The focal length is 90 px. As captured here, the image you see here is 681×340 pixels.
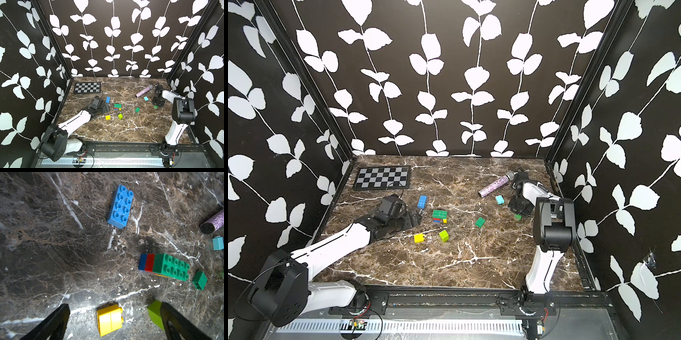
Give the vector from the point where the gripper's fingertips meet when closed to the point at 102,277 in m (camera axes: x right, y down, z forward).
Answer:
(-0.018, -0.012, 0.073)

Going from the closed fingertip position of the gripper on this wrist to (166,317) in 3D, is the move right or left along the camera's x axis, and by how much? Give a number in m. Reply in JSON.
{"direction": "right", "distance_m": 0.048}

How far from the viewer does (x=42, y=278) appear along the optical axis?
0.444 feet

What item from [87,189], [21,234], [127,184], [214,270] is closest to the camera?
[21,234]

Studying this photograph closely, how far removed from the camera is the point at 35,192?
0.439 ft

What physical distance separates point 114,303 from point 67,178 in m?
0.216

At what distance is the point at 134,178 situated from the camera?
0.200 m

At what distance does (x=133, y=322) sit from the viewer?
19.3 cm

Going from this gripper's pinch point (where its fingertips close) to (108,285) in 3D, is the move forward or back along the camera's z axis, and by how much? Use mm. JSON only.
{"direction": "forward", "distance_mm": 77}

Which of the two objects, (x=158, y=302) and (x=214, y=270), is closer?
(x=158, y=302)

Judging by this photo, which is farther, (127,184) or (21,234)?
(127,184)

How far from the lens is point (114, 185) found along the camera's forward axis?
18.1cm

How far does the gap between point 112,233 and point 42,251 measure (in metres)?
0.113

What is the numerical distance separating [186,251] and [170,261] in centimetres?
16.9

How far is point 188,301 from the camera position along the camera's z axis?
0.264m

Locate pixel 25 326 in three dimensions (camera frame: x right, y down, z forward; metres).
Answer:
(-0.113, 0.086, 0.128)

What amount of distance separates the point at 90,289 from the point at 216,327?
457mm

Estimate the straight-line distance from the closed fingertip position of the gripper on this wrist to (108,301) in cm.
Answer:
8.2

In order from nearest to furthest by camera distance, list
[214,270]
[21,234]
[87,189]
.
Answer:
[21,234] < [87,189] < [214,270]

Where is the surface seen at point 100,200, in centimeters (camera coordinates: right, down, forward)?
(-2.1, -9.5, 17.0)

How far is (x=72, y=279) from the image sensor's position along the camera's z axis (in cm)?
15.0

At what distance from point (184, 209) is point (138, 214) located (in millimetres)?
174

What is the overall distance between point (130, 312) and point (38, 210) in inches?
8.86

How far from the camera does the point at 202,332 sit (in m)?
0.060

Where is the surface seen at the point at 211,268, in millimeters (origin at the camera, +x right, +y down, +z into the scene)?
(340, 40, 317)

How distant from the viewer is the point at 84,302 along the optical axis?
0.157 m
